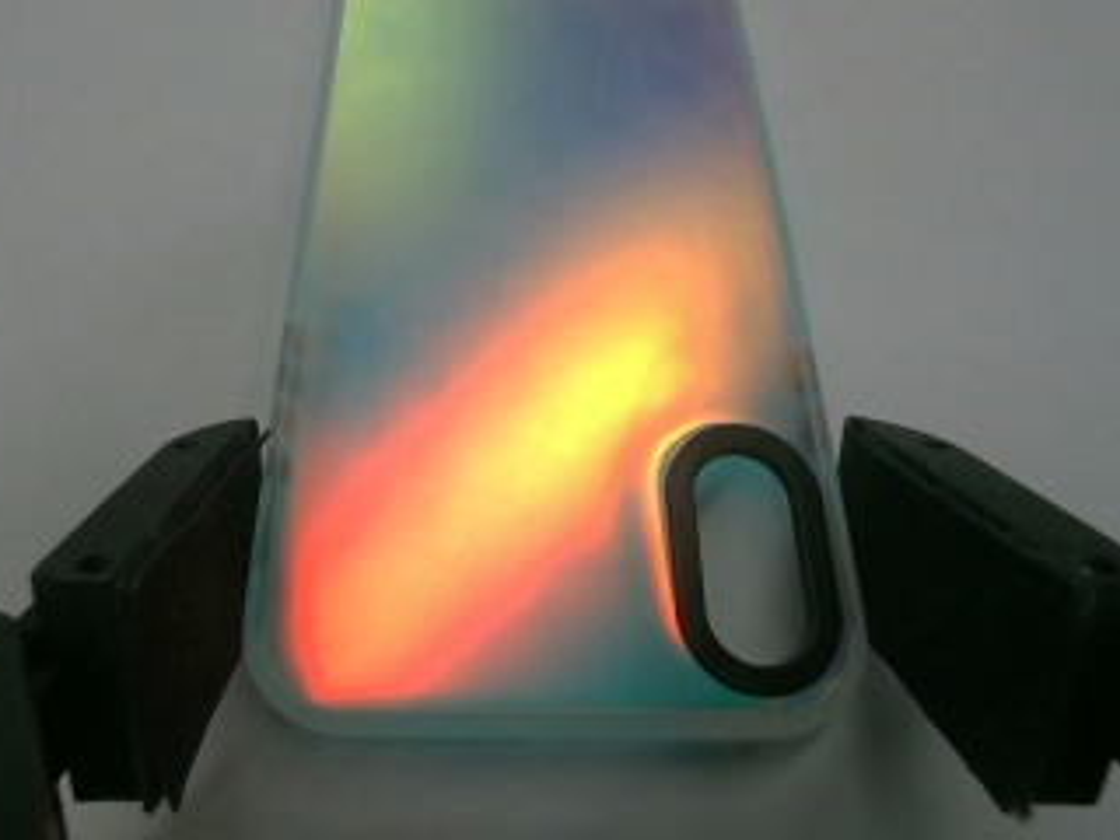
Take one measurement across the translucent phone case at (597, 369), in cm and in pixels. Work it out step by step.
Real span ~ 7.1 cm
Endpoints: (281, 369), (810, 369)
Apparent span = 810 - 281 = 529 px
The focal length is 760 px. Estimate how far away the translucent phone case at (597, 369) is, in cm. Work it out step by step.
Depth = focal length * real span / apparent span = 760 * 7.1 / 529 = 10.2 cm
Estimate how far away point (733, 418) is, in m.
0.098
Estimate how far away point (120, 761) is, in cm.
6.6
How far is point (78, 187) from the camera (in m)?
0.133
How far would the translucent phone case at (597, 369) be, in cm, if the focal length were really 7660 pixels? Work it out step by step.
Depth = focal length * real span / apparent span = 7660 * 7.1 / 529 = 102.8 cm
